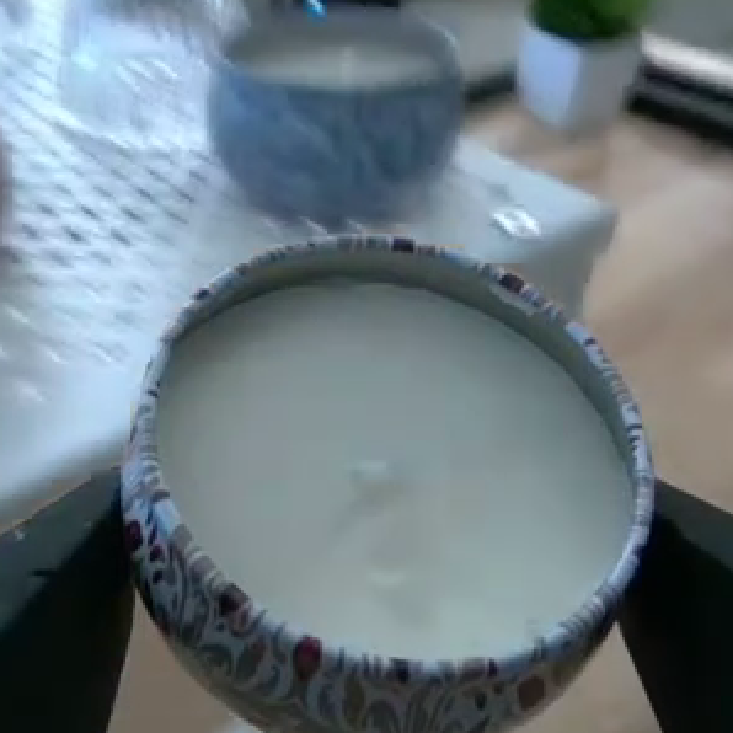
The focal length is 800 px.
[INFO] the blue-patterned cup seen at x=333, y=104 width: 62 mm
